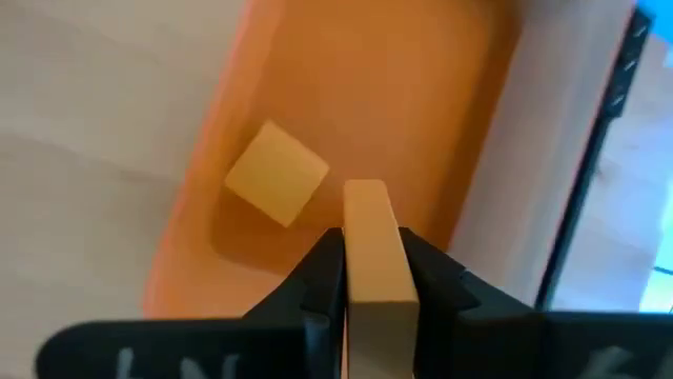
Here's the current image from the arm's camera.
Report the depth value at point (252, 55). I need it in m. roughly 0.160 metres
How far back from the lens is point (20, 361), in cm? roughly 14.4 centimetres
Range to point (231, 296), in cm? roughly 16.7 centimetres
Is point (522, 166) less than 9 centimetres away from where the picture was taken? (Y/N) N
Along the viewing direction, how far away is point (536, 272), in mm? roughly 149 millimetres
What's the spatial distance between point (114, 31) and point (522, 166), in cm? roughly 19.0 centimetres
